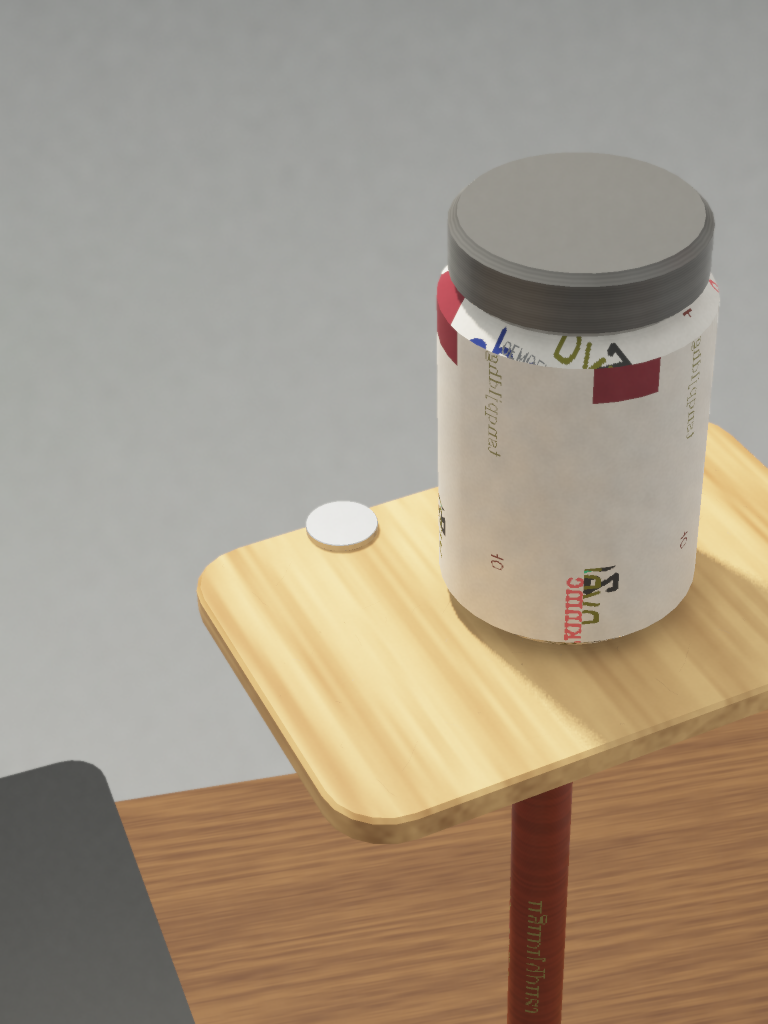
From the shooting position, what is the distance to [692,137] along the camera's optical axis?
2932 millimetres

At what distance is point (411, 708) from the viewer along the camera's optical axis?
440 millimetres

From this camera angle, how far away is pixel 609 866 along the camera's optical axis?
0.712 metres

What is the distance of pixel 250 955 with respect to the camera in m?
0.684

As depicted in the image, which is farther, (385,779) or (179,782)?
(179,782)

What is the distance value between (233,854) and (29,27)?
2.807m

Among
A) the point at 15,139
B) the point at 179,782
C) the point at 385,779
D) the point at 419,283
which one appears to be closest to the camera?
the point at 385,779

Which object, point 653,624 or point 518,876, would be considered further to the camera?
point 518,876

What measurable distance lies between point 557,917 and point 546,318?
7.91 inches

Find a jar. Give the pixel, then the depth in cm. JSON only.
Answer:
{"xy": [574, 394], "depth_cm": 40.5}

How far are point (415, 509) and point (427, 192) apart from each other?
236.5cm

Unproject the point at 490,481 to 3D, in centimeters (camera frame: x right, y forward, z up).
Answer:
(2.3, 42.8, 0.7)

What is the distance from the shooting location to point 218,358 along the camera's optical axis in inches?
97.81

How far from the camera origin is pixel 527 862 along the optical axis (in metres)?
0.518

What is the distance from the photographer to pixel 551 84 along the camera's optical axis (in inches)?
121.53

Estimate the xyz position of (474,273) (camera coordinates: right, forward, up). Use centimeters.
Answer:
(1.9, 40.4, 4.9)

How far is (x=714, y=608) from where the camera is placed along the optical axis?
464mm
